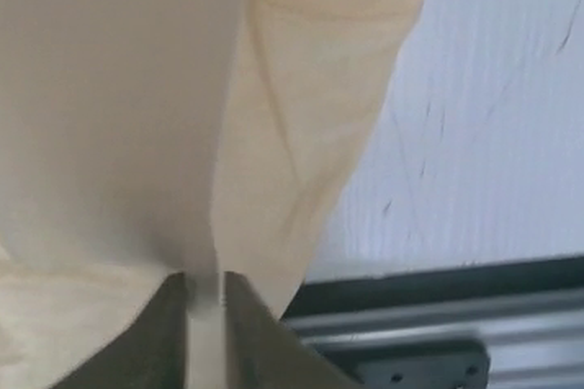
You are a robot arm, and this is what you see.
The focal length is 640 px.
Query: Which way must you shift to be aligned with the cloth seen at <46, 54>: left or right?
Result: left
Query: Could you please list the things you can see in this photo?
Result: There is a pale cream fabric-like sheet, a white scuffed surface, a metal rail with a dark strip and a dark plate with holes, and two dark gripper fingers.
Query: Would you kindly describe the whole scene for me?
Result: A pale cream, creased sheet that looks like fabric covers much of the left and middle of the view, with a blurry greyish fold or flap at the upper left. To the right is a white surface with fine ridges and some dark scuffs, bordered below by a dark strip and silvery metal framing. Two dark gripper fingers reach in from the bottom edge, close to the material.
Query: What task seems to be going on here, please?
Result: Possibly handling a pale cloth
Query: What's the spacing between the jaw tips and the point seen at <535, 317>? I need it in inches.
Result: About 10.0 inches.
